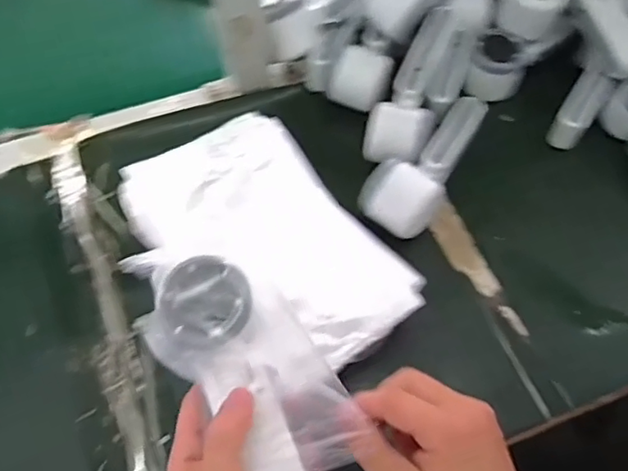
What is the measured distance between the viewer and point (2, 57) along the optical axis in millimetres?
968

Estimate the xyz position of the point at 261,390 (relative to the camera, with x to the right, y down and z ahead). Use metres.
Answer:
(-0.031, 0.093, 0.351)

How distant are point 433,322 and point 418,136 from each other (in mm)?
170

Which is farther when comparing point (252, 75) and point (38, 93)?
point (38, 93)

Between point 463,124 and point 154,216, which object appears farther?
point 463,124

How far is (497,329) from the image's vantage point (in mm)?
507

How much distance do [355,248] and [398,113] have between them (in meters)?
0.14

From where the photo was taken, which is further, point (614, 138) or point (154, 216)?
point (614, 138)

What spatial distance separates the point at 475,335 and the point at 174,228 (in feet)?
0.89

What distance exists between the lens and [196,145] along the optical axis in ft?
1.72

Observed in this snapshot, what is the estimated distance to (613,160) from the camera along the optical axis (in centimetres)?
60.9

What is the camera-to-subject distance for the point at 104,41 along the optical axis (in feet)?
3.17

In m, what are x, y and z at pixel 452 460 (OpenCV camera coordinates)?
(0.079, 0.127, 0.333)

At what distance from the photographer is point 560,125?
58.3 centimetres

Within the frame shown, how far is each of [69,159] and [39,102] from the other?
0.53 metres

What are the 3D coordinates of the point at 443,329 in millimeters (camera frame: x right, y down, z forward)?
(115, 83, 520)

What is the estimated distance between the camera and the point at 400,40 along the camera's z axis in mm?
595

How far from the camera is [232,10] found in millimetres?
531

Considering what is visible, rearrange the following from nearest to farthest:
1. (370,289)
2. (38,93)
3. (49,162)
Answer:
(370,289) < (49,162) < (38,93)

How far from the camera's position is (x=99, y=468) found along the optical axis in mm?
448

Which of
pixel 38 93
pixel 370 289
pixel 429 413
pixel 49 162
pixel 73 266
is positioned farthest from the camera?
pixel 38 93

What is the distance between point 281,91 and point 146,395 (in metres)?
0.34

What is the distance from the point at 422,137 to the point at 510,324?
0.18 m
